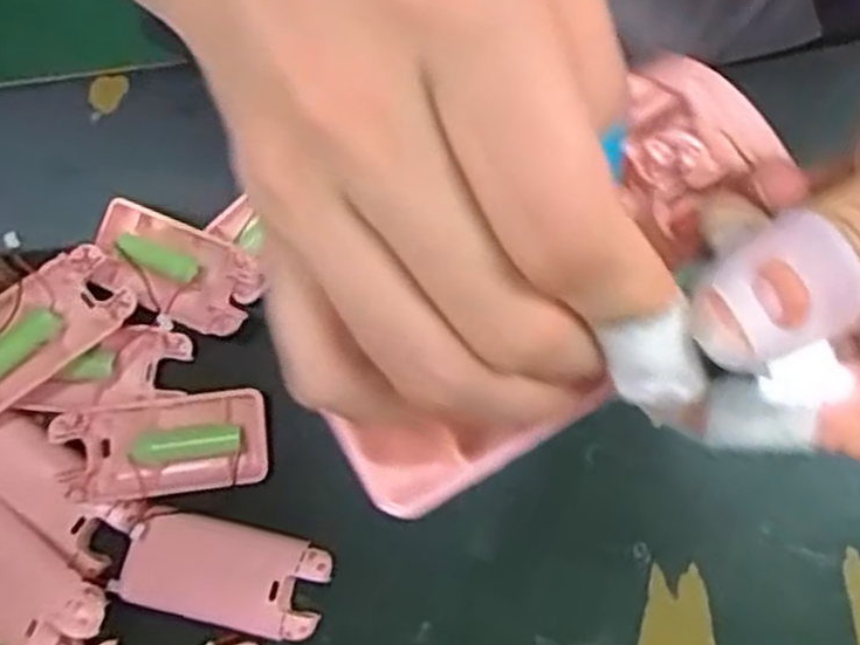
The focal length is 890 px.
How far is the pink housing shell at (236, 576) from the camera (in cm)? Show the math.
Edge pixels: (120, 568), (320, 620)
Actual size ≈ 9.8 cm
Size in pixels = sqrt((320 - 120)^2 + (620 - 568)^2) = 207 px
Distance from the camera = focal length * actual size / size in pixels = 890 * 9.8 / 207 = 42.1 cm
